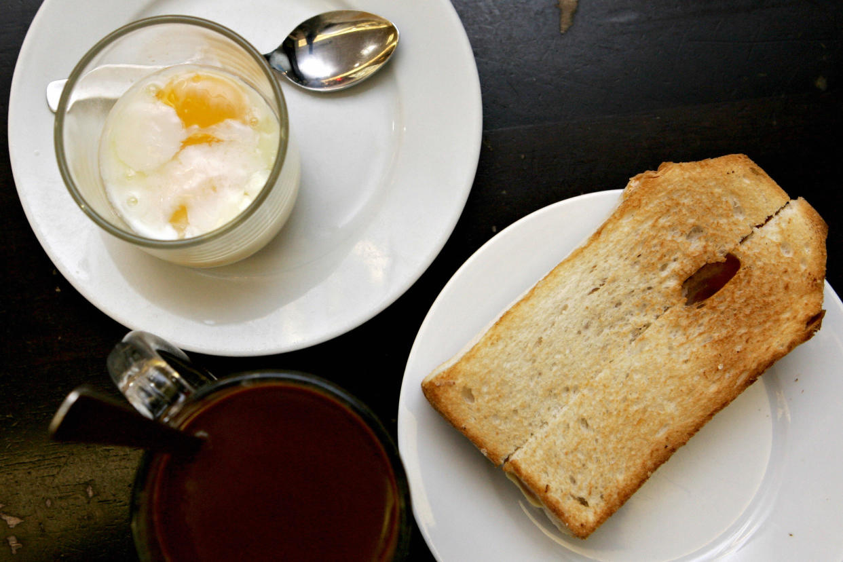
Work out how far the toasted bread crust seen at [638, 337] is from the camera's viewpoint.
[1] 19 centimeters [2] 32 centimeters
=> 2
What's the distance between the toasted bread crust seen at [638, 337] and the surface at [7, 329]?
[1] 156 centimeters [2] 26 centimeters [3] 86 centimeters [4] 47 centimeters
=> 2
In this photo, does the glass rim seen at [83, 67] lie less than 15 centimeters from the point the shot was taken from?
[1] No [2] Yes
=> 1
